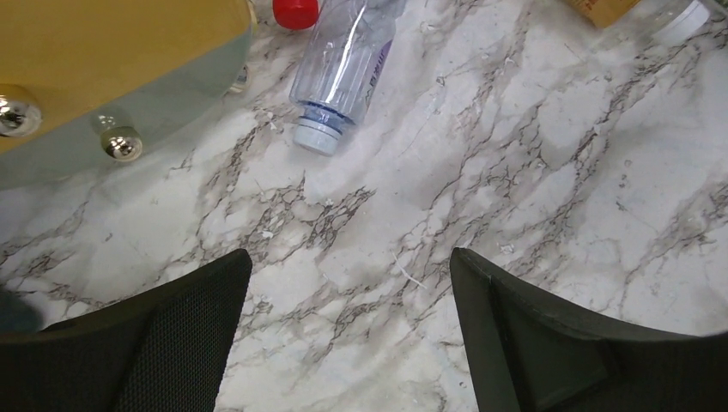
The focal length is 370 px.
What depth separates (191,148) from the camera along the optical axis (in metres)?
0.296

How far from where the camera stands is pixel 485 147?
299 mm

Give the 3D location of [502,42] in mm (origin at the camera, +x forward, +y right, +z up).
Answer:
(299, 109, 136)

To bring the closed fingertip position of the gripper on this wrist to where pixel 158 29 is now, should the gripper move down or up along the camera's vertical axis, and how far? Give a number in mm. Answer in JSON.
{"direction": "up", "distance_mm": 102}

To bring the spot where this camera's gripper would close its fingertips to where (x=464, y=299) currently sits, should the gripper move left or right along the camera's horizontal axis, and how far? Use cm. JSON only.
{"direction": "right", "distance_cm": 4.2}

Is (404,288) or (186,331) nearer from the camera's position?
(186,331)

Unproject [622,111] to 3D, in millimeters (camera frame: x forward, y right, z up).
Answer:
(300, 208, 81)

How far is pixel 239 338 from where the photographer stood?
0.973ft

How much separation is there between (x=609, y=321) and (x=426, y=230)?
8.62 inches

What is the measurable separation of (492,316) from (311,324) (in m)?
0.218

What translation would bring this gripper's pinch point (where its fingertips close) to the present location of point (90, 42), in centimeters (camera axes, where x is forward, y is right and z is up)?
(0.8, -11.0, 9.0)

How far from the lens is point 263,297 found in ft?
0.975

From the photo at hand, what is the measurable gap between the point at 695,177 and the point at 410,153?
0.769ft

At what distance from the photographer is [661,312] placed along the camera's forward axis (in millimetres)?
301

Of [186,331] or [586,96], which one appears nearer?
[186,331]

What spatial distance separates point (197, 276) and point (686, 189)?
0.367 meters

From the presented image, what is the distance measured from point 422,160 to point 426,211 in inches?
1.63

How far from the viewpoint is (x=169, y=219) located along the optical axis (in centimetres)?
29.6

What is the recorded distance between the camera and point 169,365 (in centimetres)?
8.8

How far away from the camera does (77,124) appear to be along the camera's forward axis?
0.679 ft

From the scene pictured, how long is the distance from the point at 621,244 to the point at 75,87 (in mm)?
378

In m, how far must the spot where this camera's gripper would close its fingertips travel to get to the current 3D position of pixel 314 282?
0.157

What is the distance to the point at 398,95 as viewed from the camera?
0.978ft

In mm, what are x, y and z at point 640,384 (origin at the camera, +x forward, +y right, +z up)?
(53, 39, -25)
